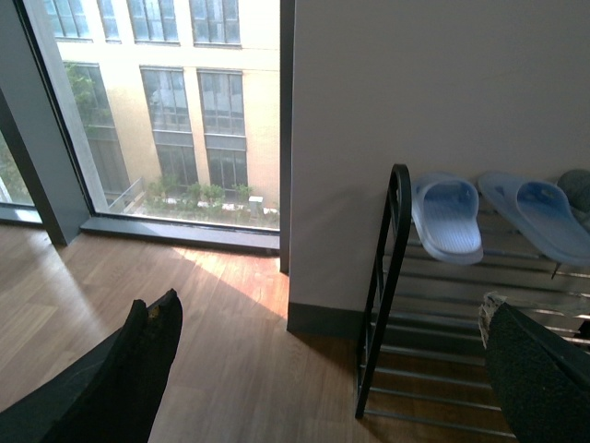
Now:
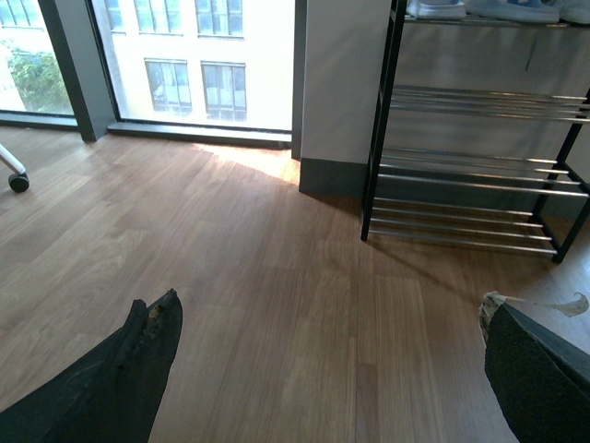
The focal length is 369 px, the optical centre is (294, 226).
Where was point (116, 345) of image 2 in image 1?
on the gripper
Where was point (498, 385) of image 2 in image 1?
on the gripper
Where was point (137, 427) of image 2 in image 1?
on the gripper
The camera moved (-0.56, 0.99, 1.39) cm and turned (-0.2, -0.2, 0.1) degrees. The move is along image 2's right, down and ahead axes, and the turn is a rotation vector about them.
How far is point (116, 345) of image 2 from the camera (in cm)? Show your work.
Same point in image 1: it moves with the camera, so can't triangulate
Estimated depth ≈ 7.4 cm
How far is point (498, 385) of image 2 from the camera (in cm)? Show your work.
Same point in image 1: it moves with the camera, so can't triangulate
Estimated depth ≈ 8.9 cm
